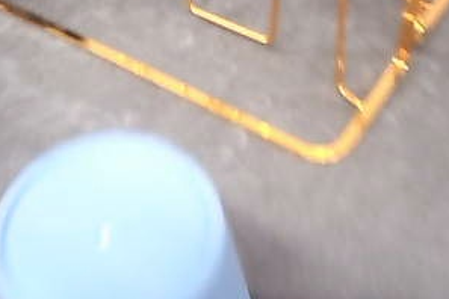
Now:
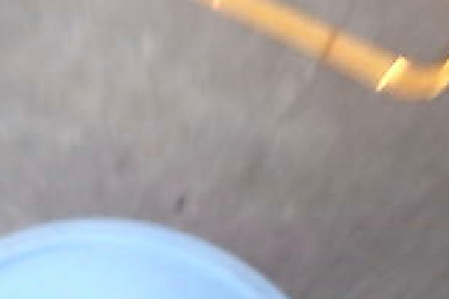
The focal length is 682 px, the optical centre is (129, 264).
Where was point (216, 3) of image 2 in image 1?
[180, 96]
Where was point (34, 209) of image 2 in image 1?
hidden
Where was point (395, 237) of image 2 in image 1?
[298, 253]
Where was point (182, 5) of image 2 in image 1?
[155, 96]
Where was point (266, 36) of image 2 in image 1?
[213, 119]
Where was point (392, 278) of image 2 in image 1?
[295, 280]
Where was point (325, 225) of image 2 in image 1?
[249, 243]
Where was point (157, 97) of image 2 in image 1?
hidden
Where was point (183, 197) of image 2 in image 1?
hidden
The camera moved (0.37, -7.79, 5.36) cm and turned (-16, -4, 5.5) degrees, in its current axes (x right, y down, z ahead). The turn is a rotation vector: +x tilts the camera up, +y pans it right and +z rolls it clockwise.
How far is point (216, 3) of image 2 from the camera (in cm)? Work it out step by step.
Match in image 1: (180, 96)
Lens distortion: small
Without the rotation = (180, 96) rotated by (16, 4, -5.5) degrees = (209, -137)
Disparity in y = -137 − 3 = -140 px
Pixels from centre = -137 − 264 = -401 px
Depth = (focal length × move down − pixels from centre × move ahead) ÷ disparity = (682 × (-7.79) − (-401) × 5.36) ÷ (-140) = (-5312.78 − (-2149.36)) ÷ (-140) = -3163.42 ÷ (-140) = 22.6 cm
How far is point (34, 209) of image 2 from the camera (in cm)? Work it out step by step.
Match in image 1: hidden, so can't triangulate
Depth by eye ≈ 22.9 cm
